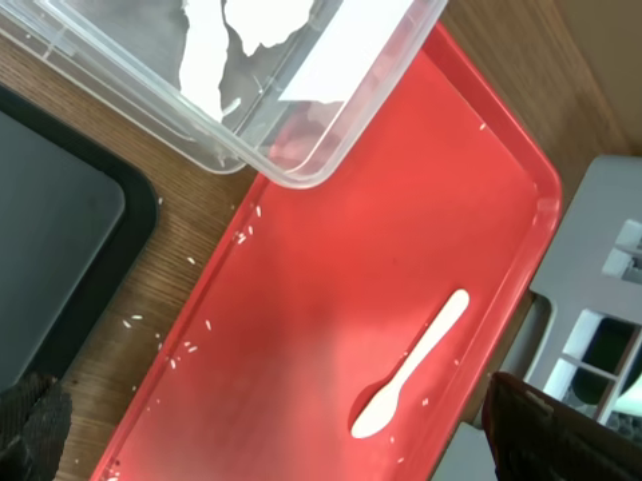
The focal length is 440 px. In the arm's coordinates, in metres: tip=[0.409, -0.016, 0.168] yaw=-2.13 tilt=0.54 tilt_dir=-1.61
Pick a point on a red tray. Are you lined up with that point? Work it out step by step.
Red tray: pixel (428, 221)
Spot straight below the gripper: (133, 246)
Offset right in the image ≈ 0.232 m
Offset up in the image ≈ 0.001 m
Image right, in the arm's axes = (cos(yaw), sin(yaw)) = (cos(-2.13), sin(-2.13)) = (-0.531, -0.848)
Image up, in the arm's axes = (-sin(yaw), cos(yaw)) = (0.848, -0.531)
Move = offset right × image right + offset up × image up = 0.232 × (-0.531, -0.848) + 0.001 × (0.848, -0.531) = (-0.122, -0.197) m
Target = tip + move = (0.409, -0.016) + (-0.122, -0.197) = (0.287, -0.213) m
Length of the move = √((-0.122)² + (-0.197)²) = 0.232 m
Lined up (within 0.02 m)? 0.232 ≥ 0.02, so no
